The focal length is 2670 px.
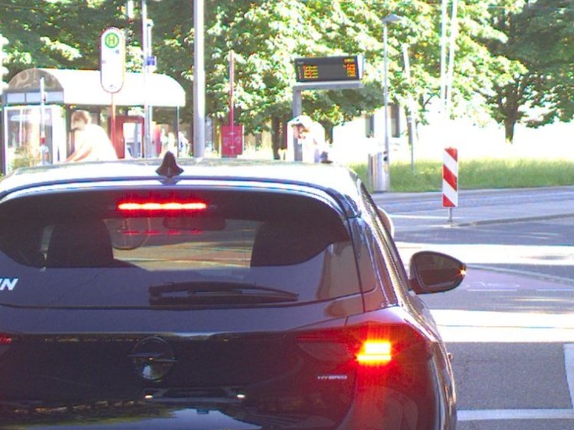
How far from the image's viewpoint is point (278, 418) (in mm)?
7260

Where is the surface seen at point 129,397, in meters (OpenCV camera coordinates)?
(-0.43, 0.49, 7.25)

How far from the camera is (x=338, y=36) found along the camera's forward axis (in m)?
78.4

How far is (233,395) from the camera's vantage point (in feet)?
24.0

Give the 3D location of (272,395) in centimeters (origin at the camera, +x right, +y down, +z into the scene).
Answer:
(-4, 49, 727)

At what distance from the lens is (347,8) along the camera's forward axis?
7961cm

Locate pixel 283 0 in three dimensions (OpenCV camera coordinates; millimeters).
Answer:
(-104, -6168, 77075)

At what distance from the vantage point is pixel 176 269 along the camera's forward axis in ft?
25.2

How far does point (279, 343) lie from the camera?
7291 millimetres

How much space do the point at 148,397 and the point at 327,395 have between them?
0.50 metres

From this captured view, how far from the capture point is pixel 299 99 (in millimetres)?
76383

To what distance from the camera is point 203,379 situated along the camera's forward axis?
287 inches

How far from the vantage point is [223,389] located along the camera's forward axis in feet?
23.8
